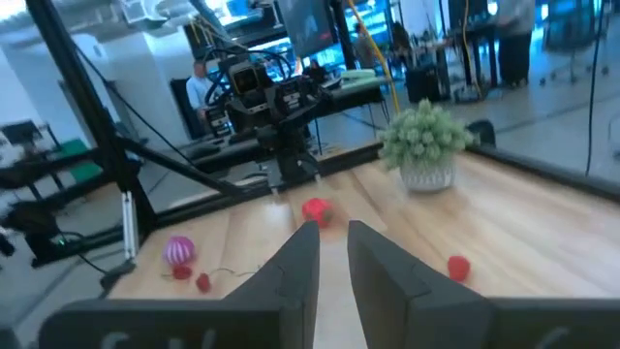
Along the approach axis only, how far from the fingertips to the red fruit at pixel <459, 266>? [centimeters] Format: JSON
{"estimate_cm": 18.9}

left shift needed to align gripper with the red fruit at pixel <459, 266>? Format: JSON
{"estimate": false}

